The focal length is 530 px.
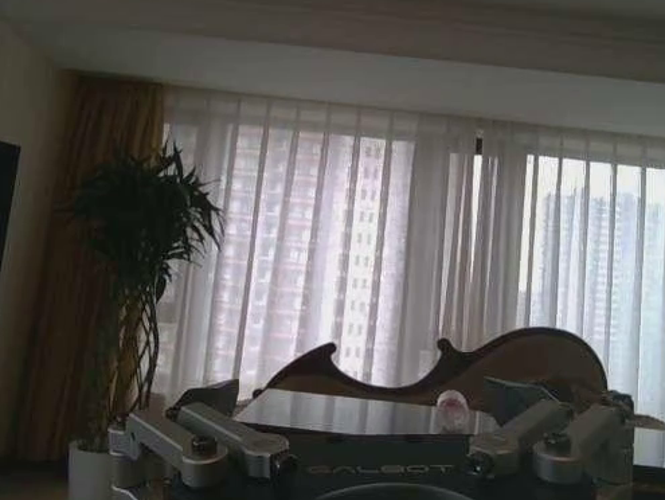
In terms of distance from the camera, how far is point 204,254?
3.160 metres

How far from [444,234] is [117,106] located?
2.069 m

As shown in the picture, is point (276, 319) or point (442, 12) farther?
point (276, 319)

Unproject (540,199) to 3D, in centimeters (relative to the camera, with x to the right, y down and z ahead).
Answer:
(127.9, -30.9, 325.2)

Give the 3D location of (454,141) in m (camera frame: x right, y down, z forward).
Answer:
(0.754, -0.665, 3.283)

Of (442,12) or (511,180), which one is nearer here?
(442,12)

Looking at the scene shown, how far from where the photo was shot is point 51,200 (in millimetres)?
3036

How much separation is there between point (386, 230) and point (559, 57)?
130.1 centimetres

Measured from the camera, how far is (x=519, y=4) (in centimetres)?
235.6

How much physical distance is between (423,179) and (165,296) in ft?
5.562

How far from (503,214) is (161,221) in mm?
1997

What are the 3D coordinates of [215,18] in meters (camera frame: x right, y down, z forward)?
(-0.528, -1.047, 2.426)

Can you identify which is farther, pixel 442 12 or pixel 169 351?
pixel 169 351

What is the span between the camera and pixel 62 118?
3.050 m

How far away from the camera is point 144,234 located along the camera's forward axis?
2.378 metres

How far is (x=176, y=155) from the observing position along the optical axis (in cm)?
252.1

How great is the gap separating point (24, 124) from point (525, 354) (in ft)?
8.987

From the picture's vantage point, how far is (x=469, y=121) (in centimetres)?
330.3

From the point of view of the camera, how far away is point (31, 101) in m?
2.747

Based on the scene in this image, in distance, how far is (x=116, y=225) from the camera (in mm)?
2345

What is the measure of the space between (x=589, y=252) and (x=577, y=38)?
4.400 feet
